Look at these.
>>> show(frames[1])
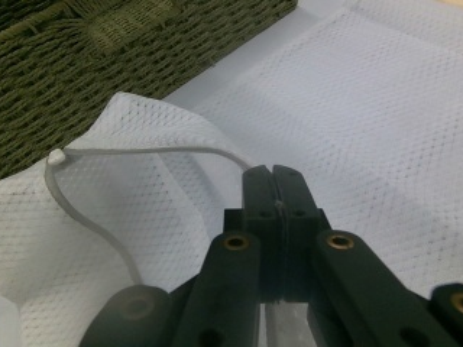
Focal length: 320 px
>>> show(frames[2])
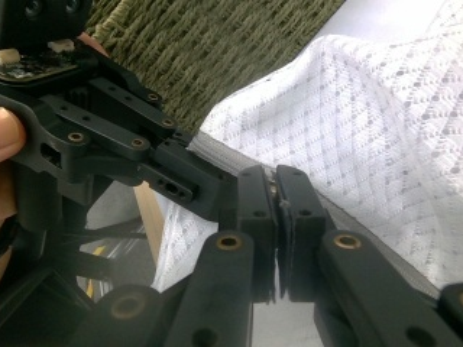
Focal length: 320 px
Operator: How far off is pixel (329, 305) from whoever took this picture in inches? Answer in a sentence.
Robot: The camera is separated from pixel (329, 305) by 2.7 in.
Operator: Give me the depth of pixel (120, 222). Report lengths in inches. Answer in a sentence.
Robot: The estimated depth of pixel (120, 222) from the camera is 58.2 in.
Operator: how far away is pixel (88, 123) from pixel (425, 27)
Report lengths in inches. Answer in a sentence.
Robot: The straight-line distance between pixel (425, 27) and pixel (88, 123) is 8.1 in.
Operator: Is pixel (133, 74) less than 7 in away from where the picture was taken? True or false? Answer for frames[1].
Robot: false
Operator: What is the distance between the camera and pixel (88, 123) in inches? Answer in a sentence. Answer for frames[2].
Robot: Relative to the camera, pixel (88, 123) sits at a depth of 5.5 in.
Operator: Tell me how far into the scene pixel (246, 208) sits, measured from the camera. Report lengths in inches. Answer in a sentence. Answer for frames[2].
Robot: Pixel (246, 208) appears at a camera distance of 3.2 in.
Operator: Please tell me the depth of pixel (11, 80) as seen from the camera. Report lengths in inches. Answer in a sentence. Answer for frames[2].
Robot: From the lens, pixel (11, 80) is about 5.3 in away.
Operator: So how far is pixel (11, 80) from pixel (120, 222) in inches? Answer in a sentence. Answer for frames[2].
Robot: From pixel (11, 80) to pixel (120, 222) it is 56.3 in.
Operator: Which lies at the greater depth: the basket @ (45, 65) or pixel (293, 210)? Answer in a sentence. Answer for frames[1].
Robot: Depth comparison of the basket @ (45, 65) and pixel (293, 210): the farther is the basket @ (45, 65).
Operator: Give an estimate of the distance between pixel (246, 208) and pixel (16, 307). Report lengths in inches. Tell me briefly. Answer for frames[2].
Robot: Straight-line distance, pixel (246, 208) to pixel (16, 307): 15.7 in.
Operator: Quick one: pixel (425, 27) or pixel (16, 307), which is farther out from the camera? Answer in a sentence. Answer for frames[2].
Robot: For pixel (16, 307) versus pixel (425, 27), the deeper object is pixel (16, 307).
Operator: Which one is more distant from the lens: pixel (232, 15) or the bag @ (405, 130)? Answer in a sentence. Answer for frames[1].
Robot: Between pixel (232, 15) and the bag @ (405, 130), the greater distance from the camera belongs to pixel (232, 15).
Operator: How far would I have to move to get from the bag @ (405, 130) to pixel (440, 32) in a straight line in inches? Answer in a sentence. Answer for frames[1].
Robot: The Euclidean distance from the bag @ (405, 130) to pixel (440, 32) measures 5.1 in.
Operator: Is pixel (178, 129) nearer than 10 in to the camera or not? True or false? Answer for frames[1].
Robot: true
